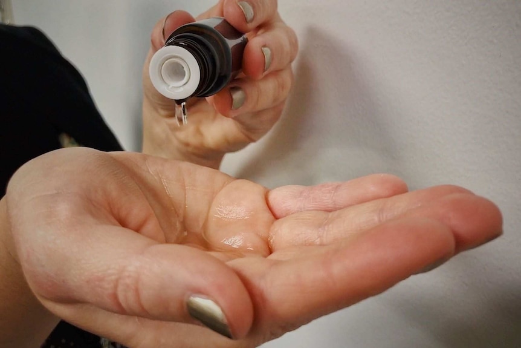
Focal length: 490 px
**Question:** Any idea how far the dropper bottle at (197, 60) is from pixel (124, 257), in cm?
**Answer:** 7.0

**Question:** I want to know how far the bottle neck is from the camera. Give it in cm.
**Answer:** 16.4

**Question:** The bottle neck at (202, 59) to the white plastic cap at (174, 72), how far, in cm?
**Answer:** 1.1

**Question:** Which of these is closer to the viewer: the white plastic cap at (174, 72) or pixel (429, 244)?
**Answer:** pixel (429, 244)

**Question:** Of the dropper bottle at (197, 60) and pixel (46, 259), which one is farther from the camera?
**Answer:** dropper bottle at (197, 60)

